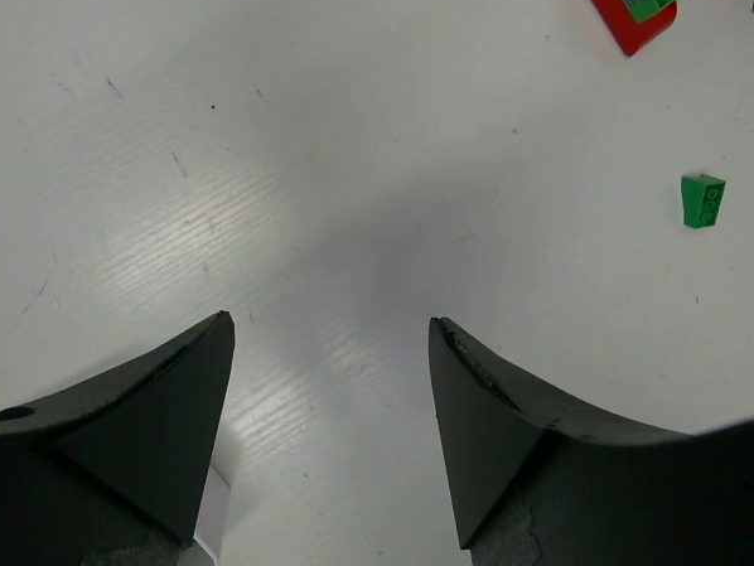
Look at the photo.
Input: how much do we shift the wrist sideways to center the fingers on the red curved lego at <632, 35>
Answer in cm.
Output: right: 18.3 centimetres
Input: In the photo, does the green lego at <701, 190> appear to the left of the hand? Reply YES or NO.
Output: NO
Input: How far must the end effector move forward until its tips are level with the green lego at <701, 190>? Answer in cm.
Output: 16.4 centimetres
